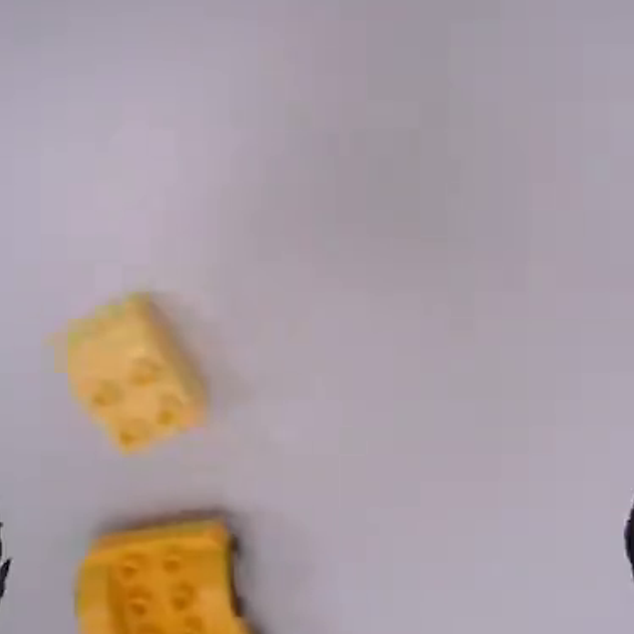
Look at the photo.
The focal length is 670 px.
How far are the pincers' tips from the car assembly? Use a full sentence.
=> Measured at the fingertips, my distance to the car assembly is 17.7 cm.
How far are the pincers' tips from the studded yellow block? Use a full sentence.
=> Measured at the fingertips, my distance to the studded yellow block is 14.5 cm.
